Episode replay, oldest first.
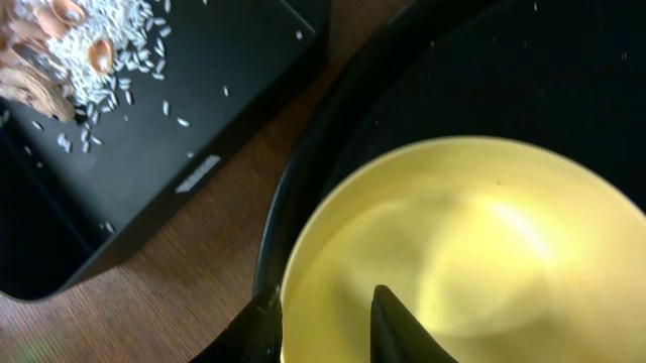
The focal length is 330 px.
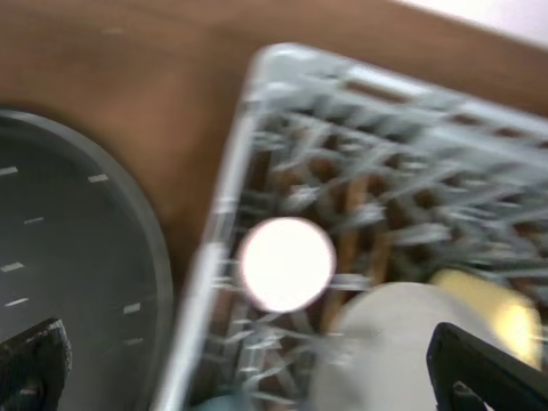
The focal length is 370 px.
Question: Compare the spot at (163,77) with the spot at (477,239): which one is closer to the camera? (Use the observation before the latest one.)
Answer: The spot at (477,239), by the look of it.

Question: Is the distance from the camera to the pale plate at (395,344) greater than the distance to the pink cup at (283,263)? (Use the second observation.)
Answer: yep

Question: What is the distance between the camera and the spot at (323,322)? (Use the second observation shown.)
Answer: 0.341 m, roughly.

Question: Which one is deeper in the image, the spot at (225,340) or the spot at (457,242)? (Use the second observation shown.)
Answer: It would be the spot at (457,242).

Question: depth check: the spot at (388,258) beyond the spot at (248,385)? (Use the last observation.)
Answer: yep

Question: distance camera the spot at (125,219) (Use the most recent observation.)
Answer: I'd say 0.333 m.

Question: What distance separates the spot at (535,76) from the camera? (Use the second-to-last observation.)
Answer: That's 0.147 m.

